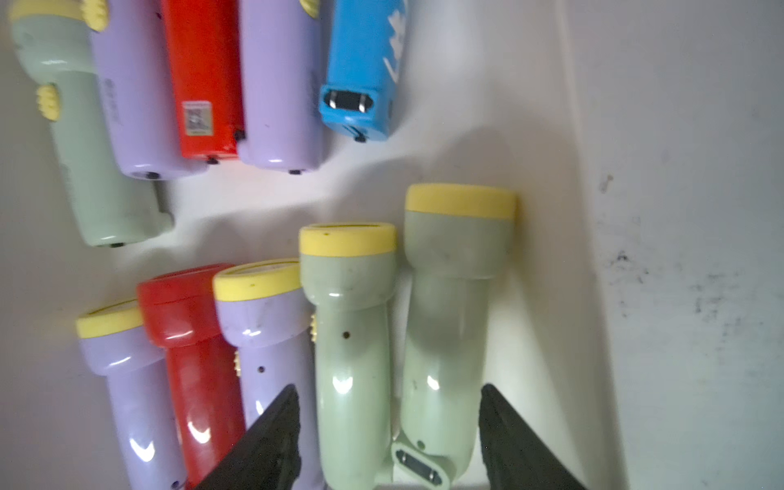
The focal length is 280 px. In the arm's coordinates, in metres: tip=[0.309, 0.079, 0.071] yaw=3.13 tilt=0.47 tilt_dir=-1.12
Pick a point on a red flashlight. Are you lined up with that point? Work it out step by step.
Red flashlight: pixel (175, 297)
Spot straight below the gripper: (403, 366)
Error right in the picture ≈ -0.112 m
Error up in the picture ≈ 0.023 m
Picture right, in the arm's axes = (cos(yaw), sin(yaw)) = (cos(3.13), sin(3.13)) = (-1.000, 0.012)
Picture up, in the arm's axes = (-sin(yaw), cos(yaw)) = (-0.012, -1.000)
Move = error right × picture right + error up × picture up = -0.112 × (-1.000, 0.012) + 0.023 × (-0.012, -1.000) = (0.112, -0.024) m
Target = tip + move = (0.309, 0.079) + (0.112, -0.024) = (0.421, 0.055) m
Length of the move = √(0.112² + (-0.024)²) = 0.115 m
Lined up (within 0.02 m)? 0.115 ≥ 0.02, so no
